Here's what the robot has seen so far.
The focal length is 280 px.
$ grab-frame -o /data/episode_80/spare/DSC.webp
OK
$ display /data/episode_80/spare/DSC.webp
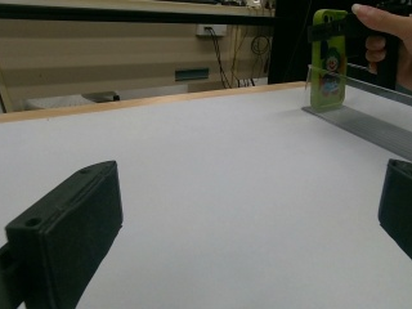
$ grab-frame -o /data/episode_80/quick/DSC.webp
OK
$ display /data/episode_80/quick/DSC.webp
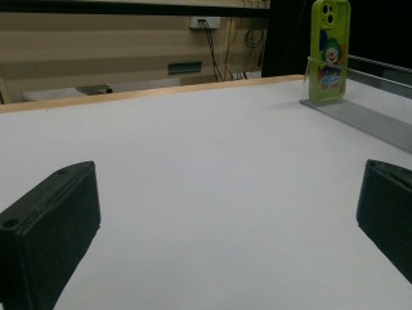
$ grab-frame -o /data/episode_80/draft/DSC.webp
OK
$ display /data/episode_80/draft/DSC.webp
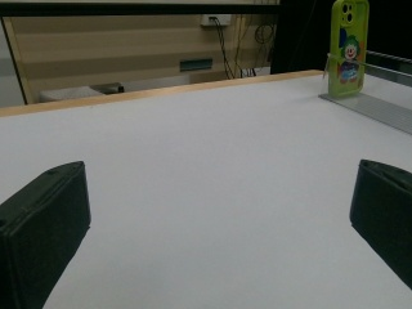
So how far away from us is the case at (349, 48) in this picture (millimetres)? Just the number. 469
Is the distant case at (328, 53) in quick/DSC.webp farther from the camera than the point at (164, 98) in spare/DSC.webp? No.
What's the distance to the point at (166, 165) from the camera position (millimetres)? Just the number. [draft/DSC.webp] 286
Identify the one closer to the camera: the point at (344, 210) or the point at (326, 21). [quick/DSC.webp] point at (344, 210)
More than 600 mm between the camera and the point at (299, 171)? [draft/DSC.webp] No.
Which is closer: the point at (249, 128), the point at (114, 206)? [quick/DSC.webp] point at (114, 206)
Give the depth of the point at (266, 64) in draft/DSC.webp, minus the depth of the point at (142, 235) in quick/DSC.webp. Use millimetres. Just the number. 1672
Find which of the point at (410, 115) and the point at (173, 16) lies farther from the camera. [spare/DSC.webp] point at (173, 16)
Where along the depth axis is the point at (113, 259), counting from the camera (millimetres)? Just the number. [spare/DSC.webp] 184
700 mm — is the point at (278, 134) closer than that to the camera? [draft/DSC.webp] Yes.
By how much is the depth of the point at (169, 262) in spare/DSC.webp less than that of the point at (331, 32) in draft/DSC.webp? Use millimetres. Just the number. 277
